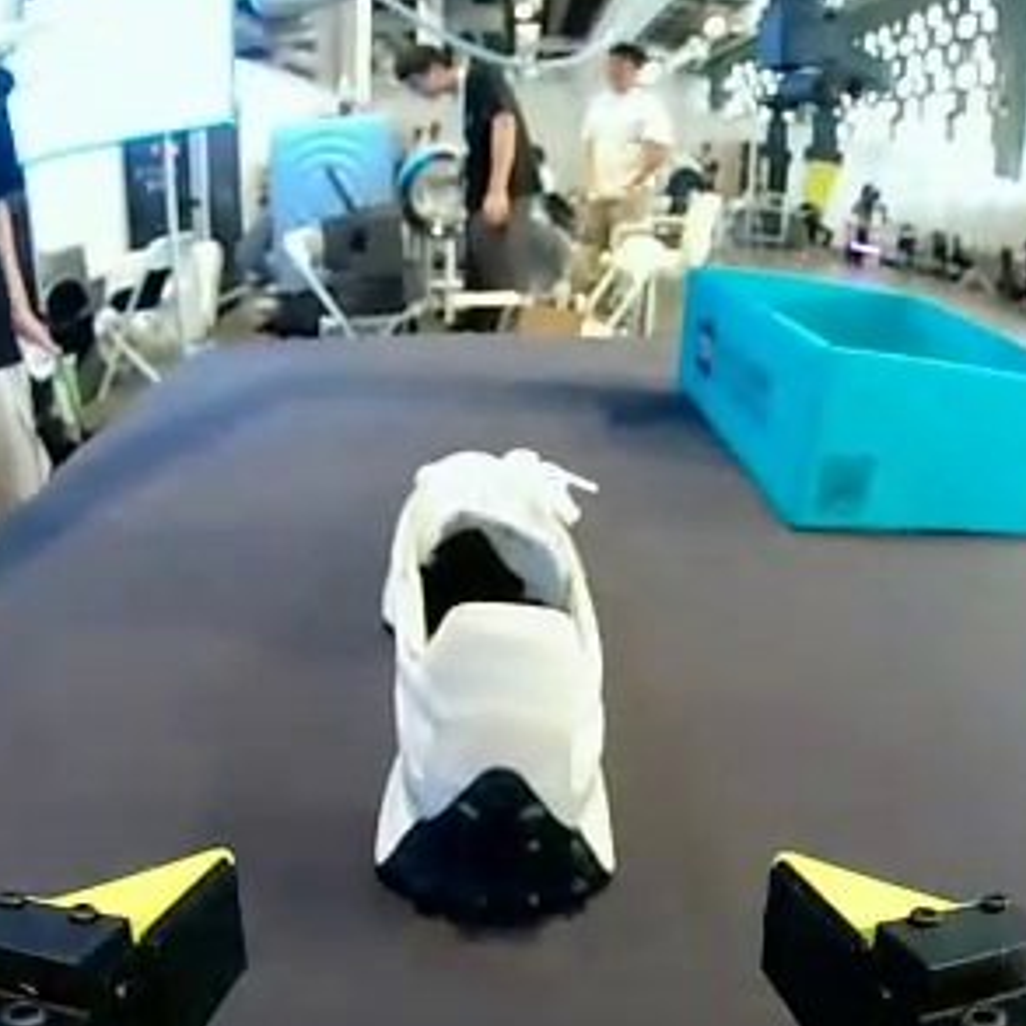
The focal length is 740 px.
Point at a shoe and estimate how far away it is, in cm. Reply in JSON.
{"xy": [491, 656], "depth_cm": 21.4}
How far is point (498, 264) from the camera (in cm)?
271.0
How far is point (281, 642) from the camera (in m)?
0.400
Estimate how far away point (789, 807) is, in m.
0.302
